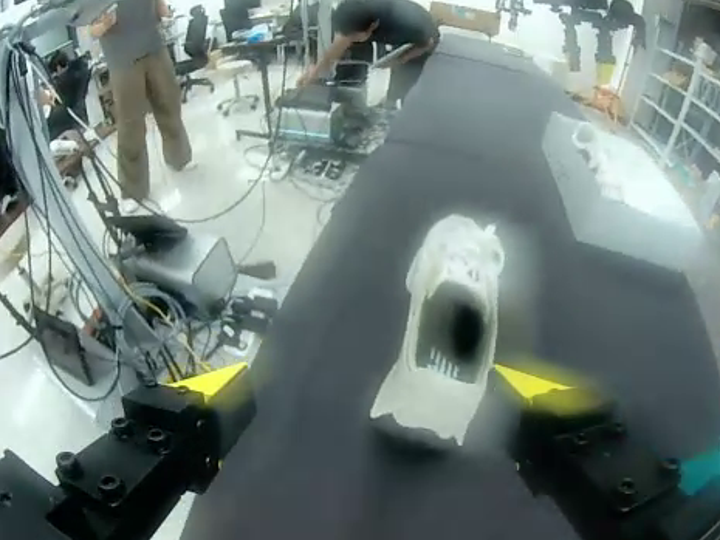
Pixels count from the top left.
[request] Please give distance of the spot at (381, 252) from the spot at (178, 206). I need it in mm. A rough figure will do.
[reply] 1731 millimeters
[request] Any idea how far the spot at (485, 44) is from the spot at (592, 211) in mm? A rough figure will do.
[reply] 2332 millimeters
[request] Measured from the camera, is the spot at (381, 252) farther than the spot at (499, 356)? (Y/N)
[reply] Y
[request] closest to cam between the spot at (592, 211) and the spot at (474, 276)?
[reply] The spot at (474, 276)
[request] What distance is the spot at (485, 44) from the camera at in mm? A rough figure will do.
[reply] 1950 millimeters
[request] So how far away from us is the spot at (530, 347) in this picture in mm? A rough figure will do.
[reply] 338 millimeters
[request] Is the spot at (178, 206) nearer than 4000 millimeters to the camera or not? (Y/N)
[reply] Y
